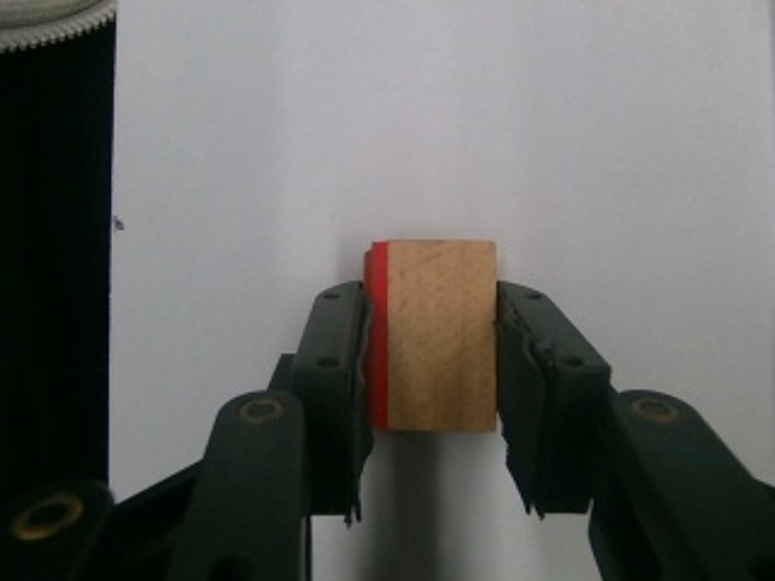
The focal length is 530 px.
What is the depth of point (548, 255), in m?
0.11
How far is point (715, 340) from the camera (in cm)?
11.0
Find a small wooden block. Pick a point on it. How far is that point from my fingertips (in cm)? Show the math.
Where the fingertips would meet: at (425, 321), depth ≈ 11.2 cm
Small wooden block: at (434, 335), depth ≈ 8.2 cm
Forward = object depth - fingertip depth = 8.2 - 11.2 = -3.0 cm
Right of the fingertips ≈ -0.1 cm
Down from the fingertips ≈ 0.0 cm
Total distance = sqrt(forward^2 + right^2 + down^2) = sqrt((-3.0)^2 + (-0.1)^2 + 0.0^2) = 3.0 cm
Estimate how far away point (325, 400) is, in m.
0.07
